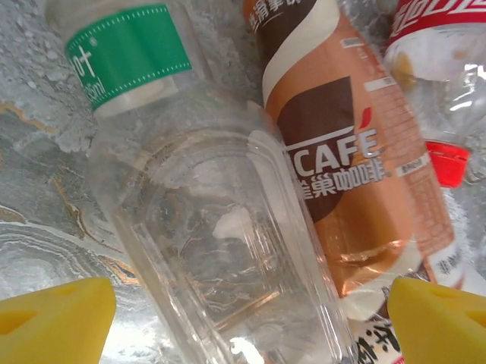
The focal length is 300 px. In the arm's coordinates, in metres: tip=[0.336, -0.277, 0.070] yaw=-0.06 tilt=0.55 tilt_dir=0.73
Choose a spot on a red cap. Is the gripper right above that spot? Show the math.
Red cap: at (444, 162)
Going straight down, the gripper lands at: (250, 294)
Gap right in the image ≈ 0.095 m
Gap up in the image ≈ 0.042 m
Image right, in the arm's axes = (cos(yaw), sin(yaw)) = (cos(-0.06), sin(-0.06)) = (0.998, -0.060)
Image up, in the arm's axes = (-sin(yaw), cos(yaw)) = (0.060, 0.998)
Move = gap right × image right + gap up × image up = 0.095 × (0.998, -0.060) + 0.042 × (0.060, 0.998) = (0.097, 0.036) m
Goal = tip + move = (0.336, -0.277) + (0.097, 0.036) = (0.433, -0.241) m
Length of the move = √(0.097² + 0.036²) = 0.103 m
Lined up (within 0.02 m)? 0.103 ≥ 0.02, so no
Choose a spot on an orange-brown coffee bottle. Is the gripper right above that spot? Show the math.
Orange-brown coffee bottle: at (342, 159)
Going straight down, the gripper lands at: (250, 294)
Gap right in the image ≈ 0.033 m
Gap up in the image ≈ 0.042 m
Image right, in the arm's axes = (cos(yaw), sin(yaw)) = (cos(-0.06), sin(-0.06)) = (0.998, -0.060)
Image up, in the arm's axes = (-sin(yaw), cos(yaw)) = (0.060, 0.998)
Move = gap right × image right + gap up × image up = 0.033 × (0.998, -0.060) + 0.042 × (0.060, 0.998) = (0.035, 0.040) m
Goal = tip + move = (0.336, -0.277) + (0.035, 0.040) = (0.371, -0.237) m
Length of the move = √(0.035² + 0.040²) = 0.053 m
Lined up (within 0.02 m)? 0.053 ≥ 0.02, so no
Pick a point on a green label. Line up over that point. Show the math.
Green label: at (130, 54)
Going straight down, the gripper lands at: (250, 294)
Gap right in the image ≈ -0.033 m
Gap up in the image ≈ 0.070 m
Image right, in the arm's axes = (cos(yaw), sin(yaw)) = (cos(-0.06), sin(-0.06)) = (0.998, -0.060)
Image up, in the arm's axes = (-sin(yaw), cos(yaw)) = (0.060, 0.998)
Move = gap right × image right + gap up × image up = -0.033 × (0.998, -0.060) + 0.070 × (0.060, 0.998) = (-0.029, 0.072) m
Goal = tip + move = (0.336, -0.277) + (-0.029, 0.072) = (0.307, -0.205) m
Length of the move = √((-0.029)² + 0.072²) = 0.078 m
Lined up before the move (within 0.02 m)? 0.078 ≥ 0.02, so no
